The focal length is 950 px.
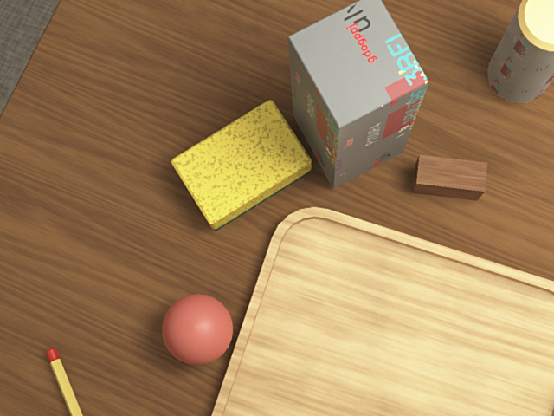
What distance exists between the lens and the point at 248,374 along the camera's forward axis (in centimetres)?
78.5

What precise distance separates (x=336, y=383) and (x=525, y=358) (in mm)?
156

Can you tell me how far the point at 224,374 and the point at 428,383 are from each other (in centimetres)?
16.7

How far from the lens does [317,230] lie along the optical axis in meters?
0.81

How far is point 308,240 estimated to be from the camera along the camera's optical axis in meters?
0.81

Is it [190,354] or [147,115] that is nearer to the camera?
[190,354]

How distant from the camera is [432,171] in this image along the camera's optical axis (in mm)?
778

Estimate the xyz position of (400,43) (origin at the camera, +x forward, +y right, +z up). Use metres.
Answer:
(0.640, 0.083, 0.110)

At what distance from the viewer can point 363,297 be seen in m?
0.79

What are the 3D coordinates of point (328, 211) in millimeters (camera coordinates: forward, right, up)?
(797, 43, -3)

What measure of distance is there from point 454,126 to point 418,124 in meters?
0.03

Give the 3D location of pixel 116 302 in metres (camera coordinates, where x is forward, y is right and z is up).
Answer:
(0.804, -0.135, -0.079)

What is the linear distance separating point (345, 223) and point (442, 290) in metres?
0.10

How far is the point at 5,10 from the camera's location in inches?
65.89

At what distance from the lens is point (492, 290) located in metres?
0.79

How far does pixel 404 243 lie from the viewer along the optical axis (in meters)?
0.79

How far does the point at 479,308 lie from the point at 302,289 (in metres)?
0.15

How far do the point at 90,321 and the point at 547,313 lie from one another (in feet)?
1.25

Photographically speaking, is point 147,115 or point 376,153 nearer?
point 376,153

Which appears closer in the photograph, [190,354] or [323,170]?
[190,354]

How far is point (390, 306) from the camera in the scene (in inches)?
31.16
